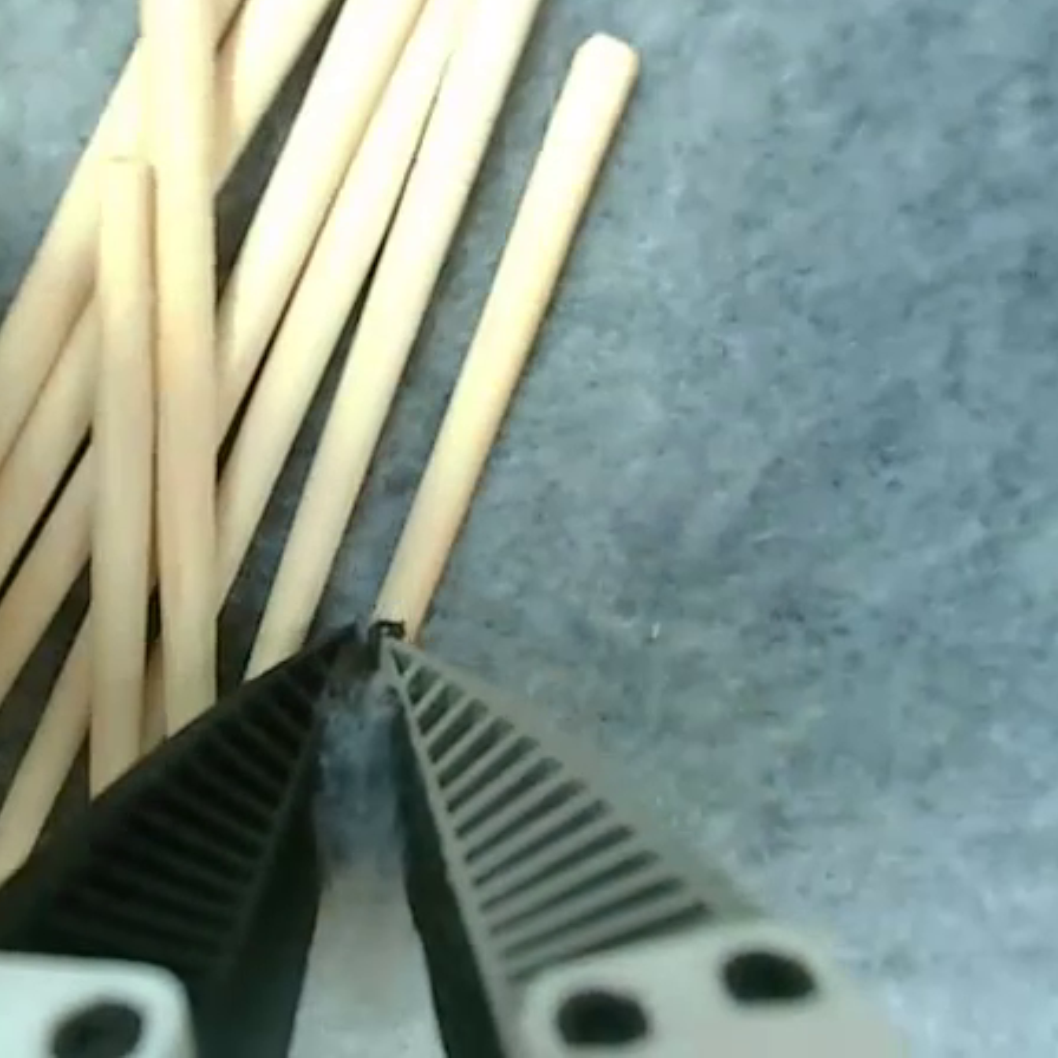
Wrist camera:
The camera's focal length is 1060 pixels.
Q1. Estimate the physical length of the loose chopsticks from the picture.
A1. 2.7 in.

